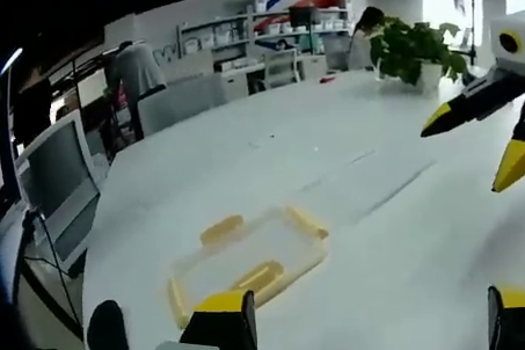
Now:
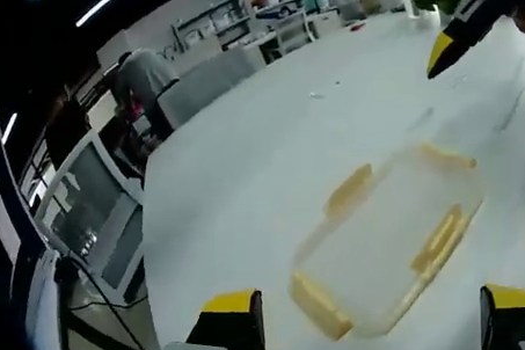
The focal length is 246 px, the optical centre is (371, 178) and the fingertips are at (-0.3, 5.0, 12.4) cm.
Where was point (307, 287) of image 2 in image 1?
[175, 291]
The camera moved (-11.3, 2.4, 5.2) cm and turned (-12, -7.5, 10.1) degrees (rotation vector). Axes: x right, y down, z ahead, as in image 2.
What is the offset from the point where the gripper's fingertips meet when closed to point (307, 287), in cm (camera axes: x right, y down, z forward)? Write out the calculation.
Match in image 1: (175, 291)
Lens distortion: too large to triangulate
Depth by eye: about 18.1 cm
Right of the camera: about -5.2 cm
Down from the camera: about 8.9 cm
From the fingertips = (right, down, depth) - fingertips = (-5.2, 8.9, 18.1) - (-0.3, 5.0, 12.4) = (-4.9, 3.9, 5.7) cm
Would the fingertips close on that exact spot? no
